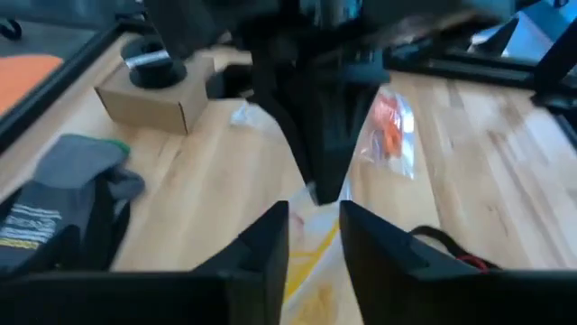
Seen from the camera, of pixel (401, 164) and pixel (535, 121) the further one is pixel (535, 121).
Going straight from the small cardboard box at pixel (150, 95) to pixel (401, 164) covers 314 mm.
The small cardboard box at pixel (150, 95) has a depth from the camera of 335 mm.
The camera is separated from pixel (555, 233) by 324 mm.
